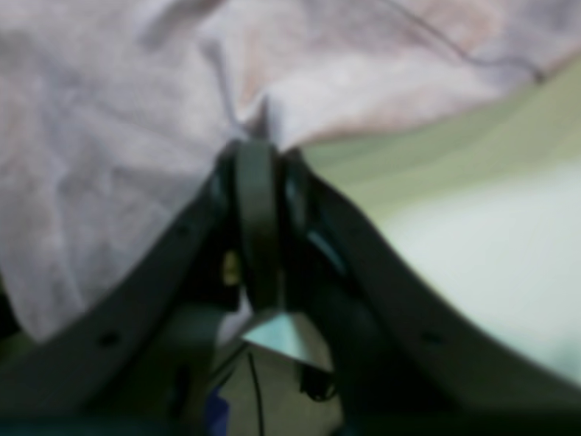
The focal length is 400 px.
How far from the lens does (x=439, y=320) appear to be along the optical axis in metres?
0.064

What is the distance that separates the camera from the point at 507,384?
5.4 cm

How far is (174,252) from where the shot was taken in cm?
7.8

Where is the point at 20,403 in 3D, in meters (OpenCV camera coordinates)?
(-0.033, 0.022, 0.048)

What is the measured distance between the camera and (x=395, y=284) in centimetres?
7.1

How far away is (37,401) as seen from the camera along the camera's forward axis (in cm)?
4.8

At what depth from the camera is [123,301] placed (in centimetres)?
6.6

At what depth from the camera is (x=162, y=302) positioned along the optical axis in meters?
0.066

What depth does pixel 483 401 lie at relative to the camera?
5.1cm

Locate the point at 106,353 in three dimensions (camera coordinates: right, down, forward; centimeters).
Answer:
(-2.6, 1.9, 5.6)

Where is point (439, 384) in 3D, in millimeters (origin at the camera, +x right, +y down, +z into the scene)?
(19, 21, 53)

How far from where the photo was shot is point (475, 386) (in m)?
0.053
